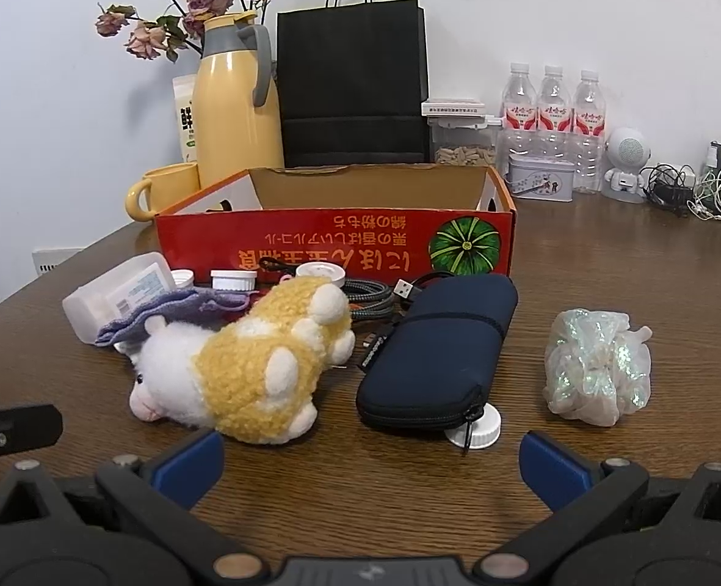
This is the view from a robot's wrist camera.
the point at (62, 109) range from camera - 95.5 cm
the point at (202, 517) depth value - 18.2 cm
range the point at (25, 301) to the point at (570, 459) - 56.0 cm
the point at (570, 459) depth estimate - 10.2 cm
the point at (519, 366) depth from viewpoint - 27.6 cm
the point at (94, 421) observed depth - 24.4 cm
